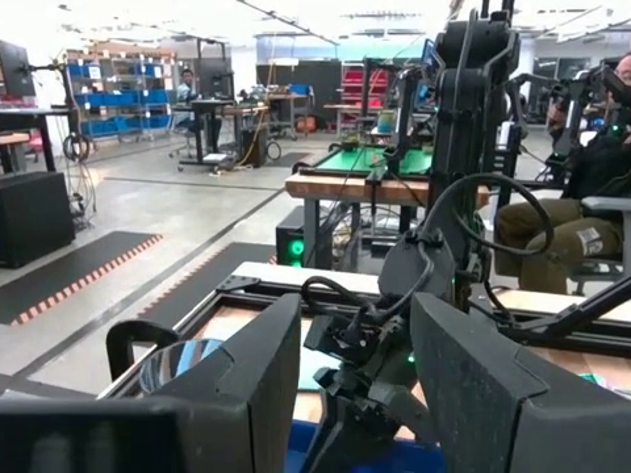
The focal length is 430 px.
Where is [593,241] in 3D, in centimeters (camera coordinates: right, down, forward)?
(114.8, 1.9, 172.5)

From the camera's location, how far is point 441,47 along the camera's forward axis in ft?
1.560

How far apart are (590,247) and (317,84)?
4169 millimetres

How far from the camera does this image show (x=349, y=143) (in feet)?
7.396

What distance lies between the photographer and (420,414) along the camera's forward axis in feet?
1.059

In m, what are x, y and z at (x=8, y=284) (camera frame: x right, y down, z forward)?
(-1.883, 0.294, 2.614)

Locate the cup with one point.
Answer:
(178, 364)

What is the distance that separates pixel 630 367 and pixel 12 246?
10.632ft

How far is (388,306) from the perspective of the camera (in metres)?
0.355

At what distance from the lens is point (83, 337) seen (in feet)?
6.830

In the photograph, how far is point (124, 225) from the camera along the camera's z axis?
3.628 meters

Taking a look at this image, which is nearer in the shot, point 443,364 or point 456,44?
point 443,364

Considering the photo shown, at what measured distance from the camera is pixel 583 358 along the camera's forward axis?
22.30 inches

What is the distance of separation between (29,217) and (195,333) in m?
2.838

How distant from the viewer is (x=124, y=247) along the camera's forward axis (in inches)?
124.10

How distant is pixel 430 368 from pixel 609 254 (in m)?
2.013

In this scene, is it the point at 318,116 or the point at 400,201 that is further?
the point at 318,116

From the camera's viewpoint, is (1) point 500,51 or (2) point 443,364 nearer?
(2) point 443,364
